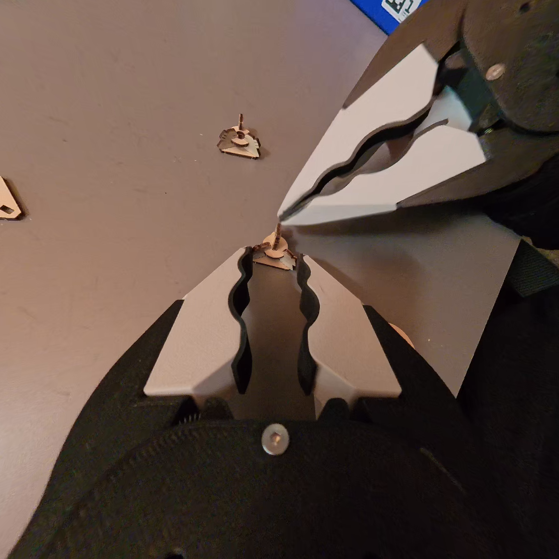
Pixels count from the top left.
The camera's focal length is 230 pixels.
nearest to cam (the grey table located at (121,75)|the thin pin located at (276,234)):
the thin pin
range the grey table located at (121,75) to the small wooden triangular assembly located at (273,252):
18.0 cm
the spot at (234,232) z-depth:
16.4 cm
closer: the spot at (275,371) or the spot at (112,84):
the spot at (275,371)
the small wooden triangular assembly located at (273,252) observed depth:
15.3 cm
farther item, the spot at (403,155) vs the spot at (109,150):
the spot at (109,150)
